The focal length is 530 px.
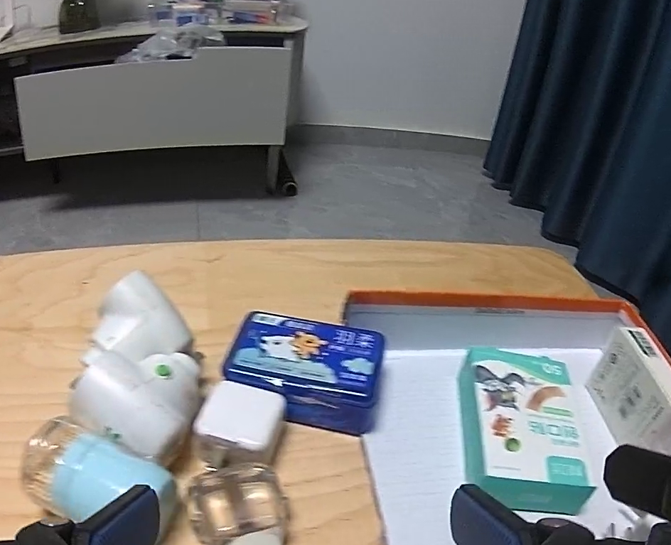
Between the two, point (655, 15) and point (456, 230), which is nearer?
point (655, 15)

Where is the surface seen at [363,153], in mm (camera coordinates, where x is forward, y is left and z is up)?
(1665, -90, 380)

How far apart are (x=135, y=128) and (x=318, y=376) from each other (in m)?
0.97

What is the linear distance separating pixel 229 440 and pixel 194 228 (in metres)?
1.00

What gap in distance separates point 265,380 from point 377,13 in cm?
145.7

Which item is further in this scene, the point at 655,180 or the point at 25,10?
the point at 25,10

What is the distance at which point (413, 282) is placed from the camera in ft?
1.43

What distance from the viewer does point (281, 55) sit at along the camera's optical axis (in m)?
1.06

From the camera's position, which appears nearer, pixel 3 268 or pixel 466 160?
pixel 3 268

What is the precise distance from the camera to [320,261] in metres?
0.44

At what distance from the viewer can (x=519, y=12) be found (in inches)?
58.53

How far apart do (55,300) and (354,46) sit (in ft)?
4.54

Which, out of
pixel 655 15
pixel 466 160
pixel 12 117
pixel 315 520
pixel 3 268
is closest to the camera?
pixel 315 520

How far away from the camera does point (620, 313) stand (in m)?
0.37

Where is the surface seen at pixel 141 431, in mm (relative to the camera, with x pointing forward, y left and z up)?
(234, 93, -74)

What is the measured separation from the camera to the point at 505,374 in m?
0.30

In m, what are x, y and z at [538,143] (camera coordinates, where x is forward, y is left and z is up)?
(1.414, -0.573, 0.386)

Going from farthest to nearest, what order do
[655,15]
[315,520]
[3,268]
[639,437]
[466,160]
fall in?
[466,160], [655,15], [3,268], [639,437], [315,520]

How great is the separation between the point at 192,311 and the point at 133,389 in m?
0.13

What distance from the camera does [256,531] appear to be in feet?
0.70

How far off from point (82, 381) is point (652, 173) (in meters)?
1.21

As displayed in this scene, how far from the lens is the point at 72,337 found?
33.2cm

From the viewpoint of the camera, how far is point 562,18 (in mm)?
1246
